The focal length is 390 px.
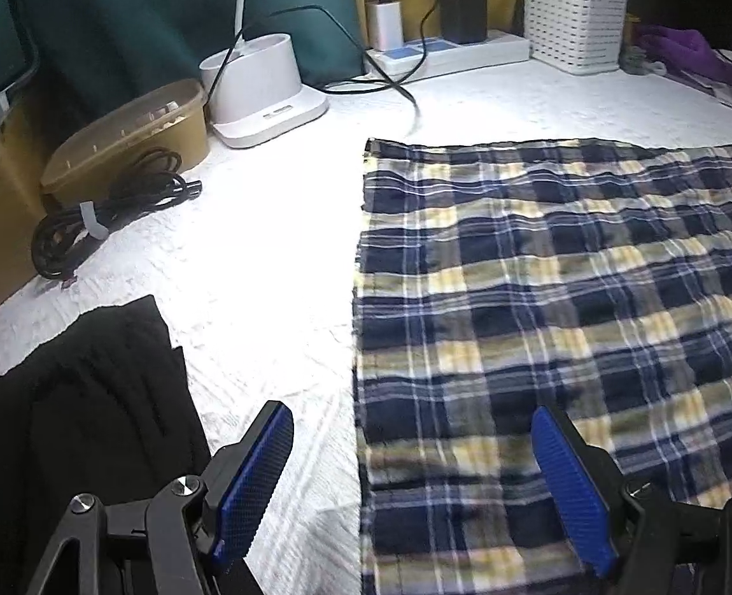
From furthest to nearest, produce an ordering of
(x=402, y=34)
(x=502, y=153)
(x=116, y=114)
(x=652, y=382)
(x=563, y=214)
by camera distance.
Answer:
1. (x=402, y=34)
2. (x=116, y=114)
3. (x=502, y=153)
4. (x=563, y=214)
5. (x=652, y=382)

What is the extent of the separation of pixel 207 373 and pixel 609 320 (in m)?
0.182

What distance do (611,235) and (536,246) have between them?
0.044m

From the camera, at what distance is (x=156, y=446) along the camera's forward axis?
13.9cm

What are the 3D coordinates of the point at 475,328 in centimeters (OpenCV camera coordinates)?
(4.5, 1.3, 15.6)

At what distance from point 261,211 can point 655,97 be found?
41.1cm

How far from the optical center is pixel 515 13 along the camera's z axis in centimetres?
35.3

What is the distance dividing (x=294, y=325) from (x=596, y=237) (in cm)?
15.6

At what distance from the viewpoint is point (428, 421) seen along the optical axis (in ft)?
0.442

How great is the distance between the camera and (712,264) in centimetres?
14.5

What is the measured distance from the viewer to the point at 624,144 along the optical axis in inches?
8.57

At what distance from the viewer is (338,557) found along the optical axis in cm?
11.6

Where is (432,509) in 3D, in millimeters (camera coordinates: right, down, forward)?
(21, 71, 116)

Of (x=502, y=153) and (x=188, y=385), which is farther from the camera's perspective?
(x=502, y=153)

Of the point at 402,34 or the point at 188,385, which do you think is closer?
the point at 188,385

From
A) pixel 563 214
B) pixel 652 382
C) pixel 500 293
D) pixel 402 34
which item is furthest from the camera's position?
pixel 402 34

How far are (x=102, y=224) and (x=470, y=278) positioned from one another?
265mm

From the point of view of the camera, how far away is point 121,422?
14.3 cm

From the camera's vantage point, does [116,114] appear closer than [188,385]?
No

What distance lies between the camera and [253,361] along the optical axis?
17.1 cm

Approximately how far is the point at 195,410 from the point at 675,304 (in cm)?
22.4

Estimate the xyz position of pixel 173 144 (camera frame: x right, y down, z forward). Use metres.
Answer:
(-0.156, -0.121, 0.268)

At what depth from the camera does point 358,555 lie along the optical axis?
0.116 meters
